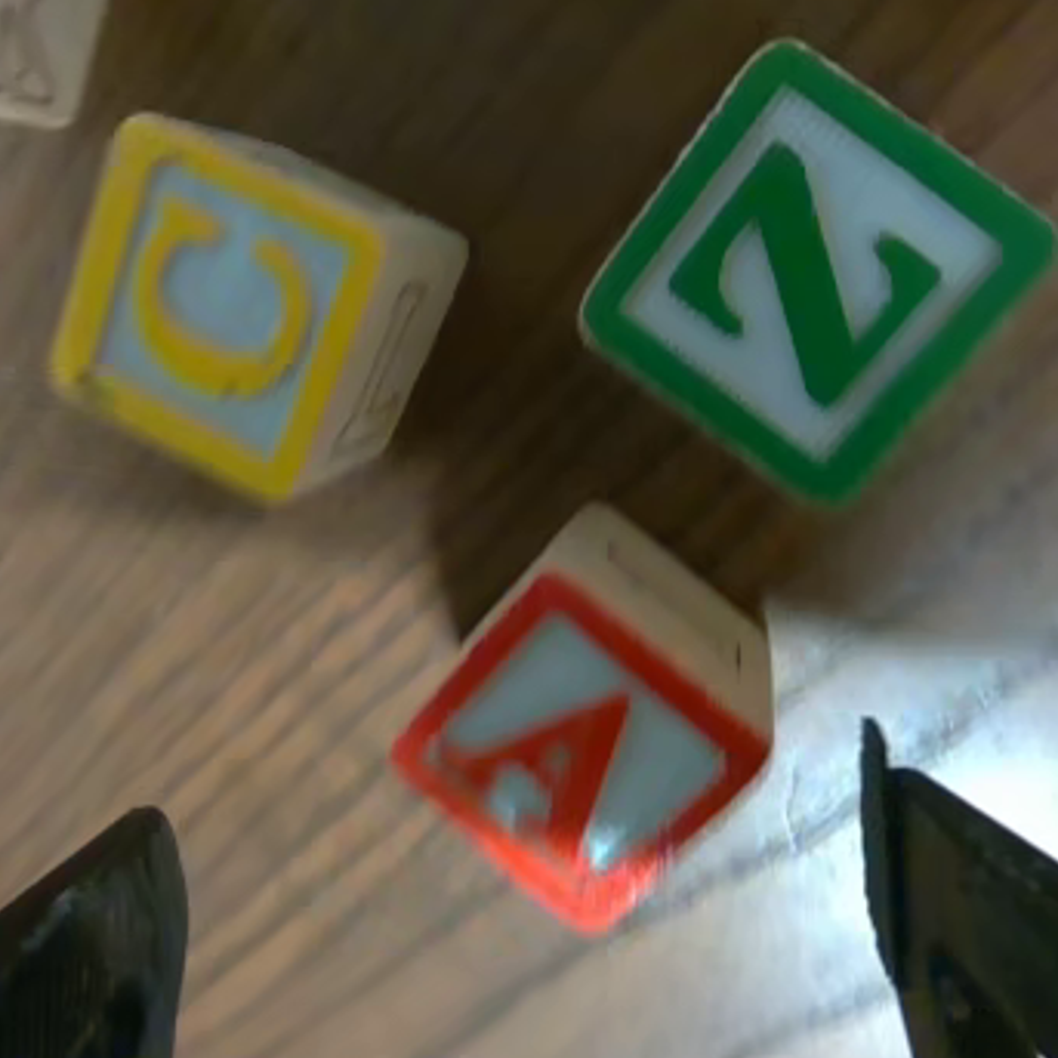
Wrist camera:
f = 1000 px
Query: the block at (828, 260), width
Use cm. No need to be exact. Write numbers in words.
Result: Three centimetres
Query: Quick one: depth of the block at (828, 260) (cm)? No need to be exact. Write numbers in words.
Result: Eight centimetres
